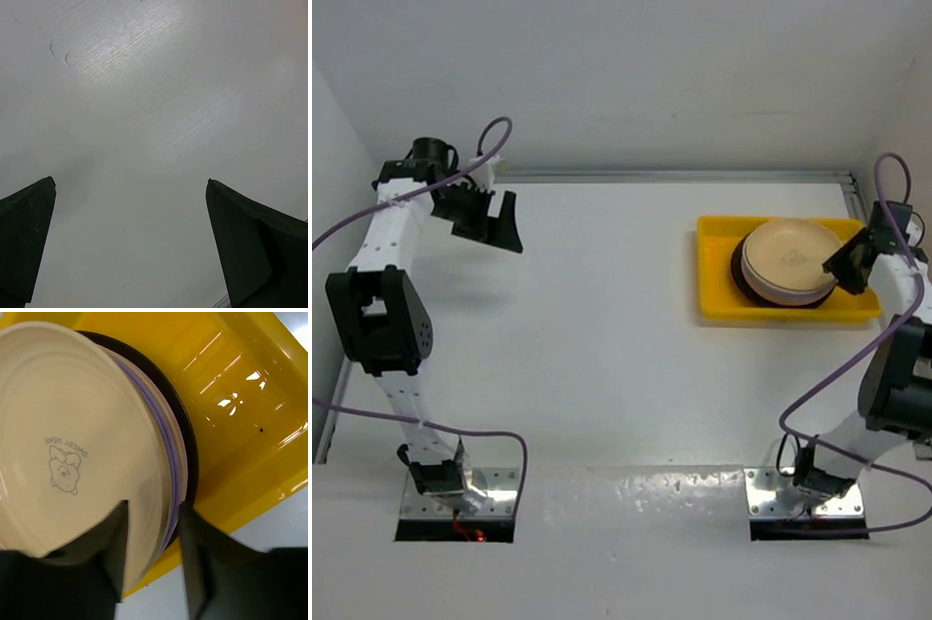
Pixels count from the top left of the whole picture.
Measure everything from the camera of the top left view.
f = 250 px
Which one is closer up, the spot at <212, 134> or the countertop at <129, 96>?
the countertop at <129, 96>
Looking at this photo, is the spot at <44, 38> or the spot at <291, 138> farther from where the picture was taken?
the spot at <291, 138>
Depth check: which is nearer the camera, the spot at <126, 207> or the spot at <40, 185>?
the spot at <40, 185>
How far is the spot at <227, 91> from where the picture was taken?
around 34.6 centimetres
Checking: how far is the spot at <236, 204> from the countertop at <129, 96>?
around 21.8 centimetres
